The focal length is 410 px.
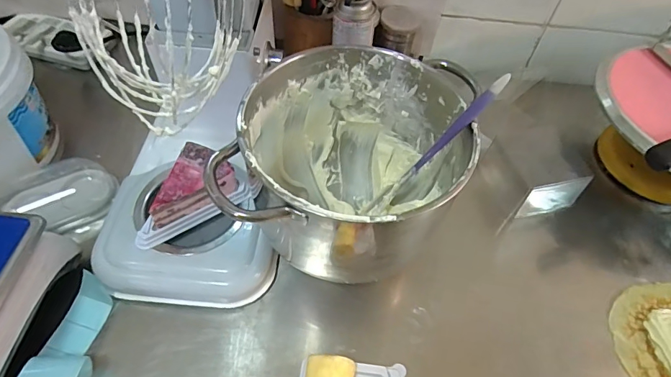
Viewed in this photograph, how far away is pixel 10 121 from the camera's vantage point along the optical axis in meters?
0.529

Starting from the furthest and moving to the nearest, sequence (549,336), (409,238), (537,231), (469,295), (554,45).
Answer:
(554,45) > (537,231) > (469,295) > (549,336) > (409,238)

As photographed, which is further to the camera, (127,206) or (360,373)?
(127,206)

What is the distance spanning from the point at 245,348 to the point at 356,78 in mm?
345

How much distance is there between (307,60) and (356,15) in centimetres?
20.0

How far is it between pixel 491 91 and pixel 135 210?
0.437 m

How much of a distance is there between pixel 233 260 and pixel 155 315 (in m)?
0.115

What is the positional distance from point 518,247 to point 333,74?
1.321ft

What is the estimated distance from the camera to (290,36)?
686mm

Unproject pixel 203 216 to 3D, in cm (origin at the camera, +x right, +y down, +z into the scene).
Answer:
(-16.5, 3.6, 51.8)

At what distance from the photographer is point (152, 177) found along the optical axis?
0.549 m

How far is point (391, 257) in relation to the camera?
45.2 centimetres

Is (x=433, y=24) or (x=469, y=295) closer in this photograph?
(x=469, y=295)

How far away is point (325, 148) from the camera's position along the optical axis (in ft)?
1.891

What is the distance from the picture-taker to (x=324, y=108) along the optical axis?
0.534 meters

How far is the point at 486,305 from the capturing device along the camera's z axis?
0.522m

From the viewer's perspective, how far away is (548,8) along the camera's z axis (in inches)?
27.32

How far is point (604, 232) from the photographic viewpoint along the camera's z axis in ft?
2.040

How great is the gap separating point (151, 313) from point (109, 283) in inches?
2.36

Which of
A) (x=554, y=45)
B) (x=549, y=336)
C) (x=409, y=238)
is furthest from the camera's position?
(x=554, y=45)

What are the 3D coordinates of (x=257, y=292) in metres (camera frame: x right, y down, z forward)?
(-0.096, 0.128, 0.511)

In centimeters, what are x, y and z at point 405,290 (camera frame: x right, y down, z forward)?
(10.3, 14.9, 60.6)

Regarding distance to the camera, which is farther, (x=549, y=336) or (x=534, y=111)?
(x=534, y=111)
